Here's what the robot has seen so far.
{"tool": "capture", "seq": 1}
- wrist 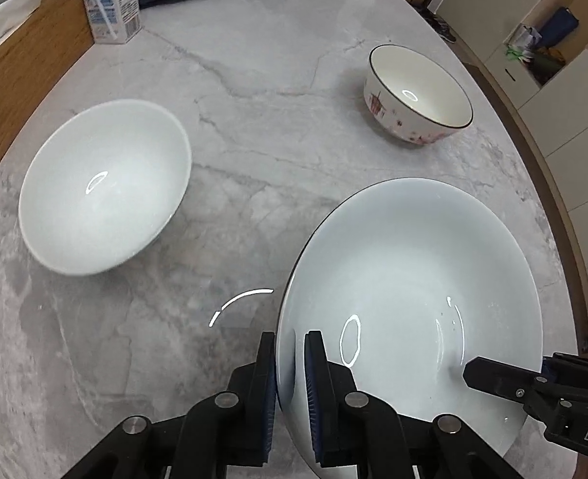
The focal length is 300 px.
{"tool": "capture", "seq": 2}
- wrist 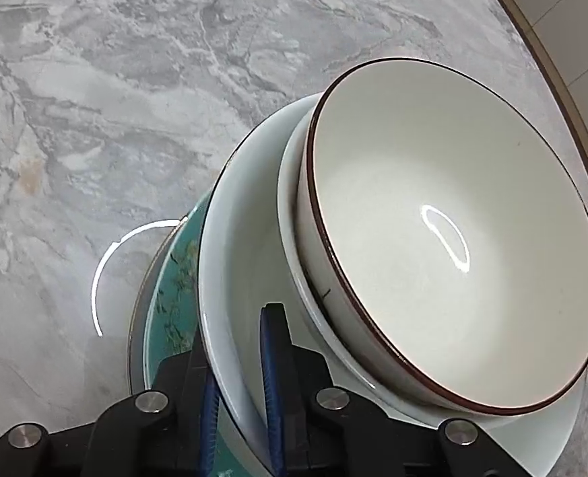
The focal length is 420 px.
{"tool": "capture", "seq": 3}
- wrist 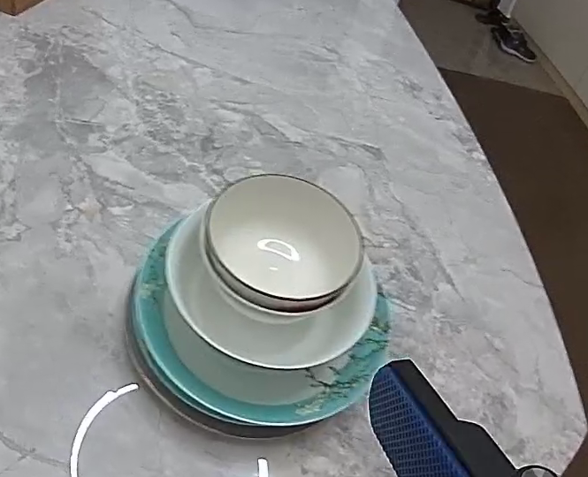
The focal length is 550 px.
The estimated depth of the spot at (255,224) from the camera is 403 millimeters.
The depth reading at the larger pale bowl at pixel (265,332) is 374 millimeters.
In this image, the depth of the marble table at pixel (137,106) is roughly 603 millimeters.
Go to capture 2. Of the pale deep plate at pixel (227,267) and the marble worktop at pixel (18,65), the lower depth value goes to the pale deep plate.
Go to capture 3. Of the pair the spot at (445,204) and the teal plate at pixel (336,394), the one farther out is the spot at (445,204).
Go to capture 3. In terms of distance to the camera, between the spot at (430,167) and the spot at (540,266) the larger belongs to the spot at (540,266).
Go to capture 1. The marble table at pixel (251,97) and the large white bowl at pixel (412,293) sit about 252 millimeters from each other.
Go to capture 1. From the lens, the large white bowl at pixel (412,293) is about 177 millimeters away.
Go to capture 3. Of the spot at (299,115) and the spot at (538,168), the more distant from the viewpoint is the spot at (538,168).
